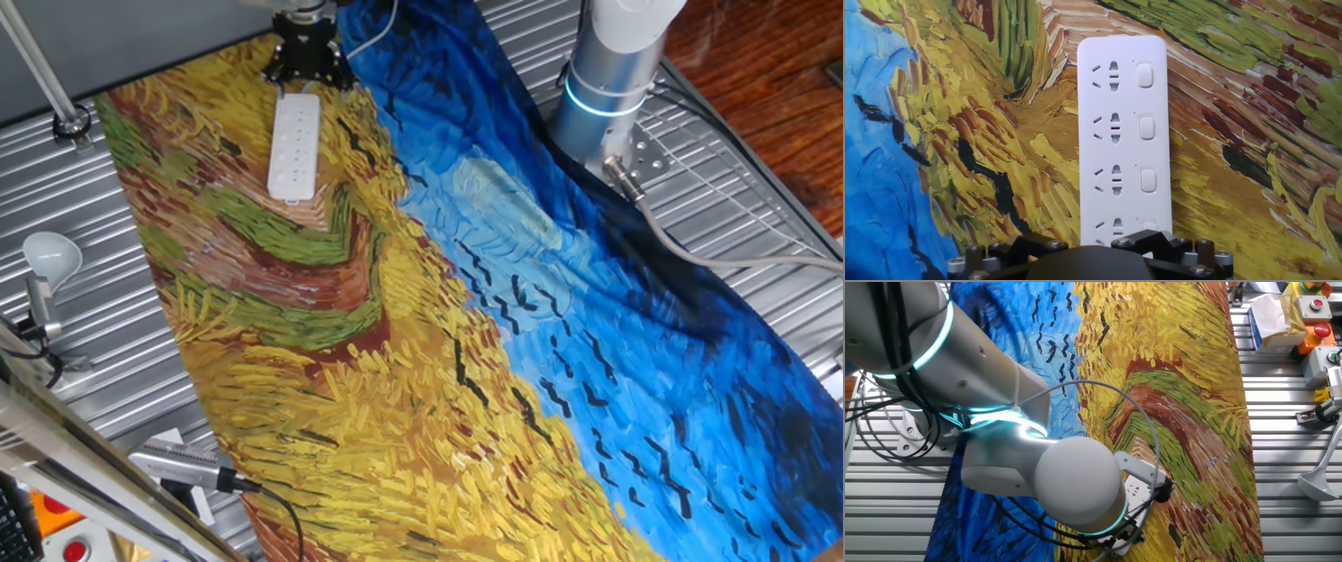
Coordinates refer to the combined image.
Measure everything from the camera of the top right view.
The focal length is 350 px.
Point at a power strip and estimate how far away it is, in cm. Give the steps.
Pixel: (1122, 140)
Edges: (1079, 141), (1169, 139)
Apparent span = √((1169 - 1079)² + (141 - 139)²) = 90 px
Real span ≈ 7.2 cm
Depth = focal length · real span / apparent span = 350 · 7.2 / 90 = 28.0 cm
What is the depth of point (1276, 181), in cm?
30.7
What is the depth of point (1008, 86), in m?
0.311
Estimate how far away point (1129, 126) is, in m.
0.280
